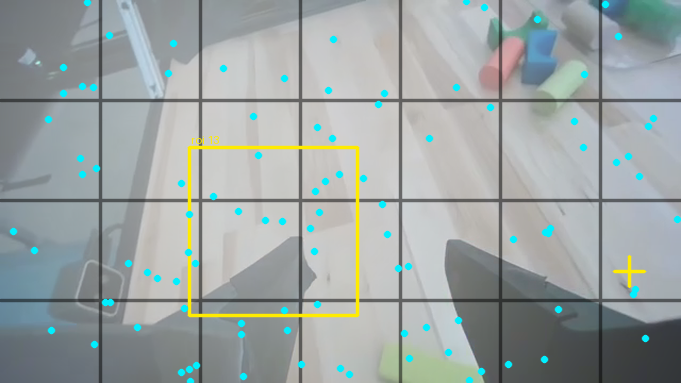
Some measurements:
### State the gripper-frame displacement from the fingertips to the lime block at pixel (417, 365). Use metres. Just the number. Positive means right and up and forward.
[0.039, -0.142, 0.088]

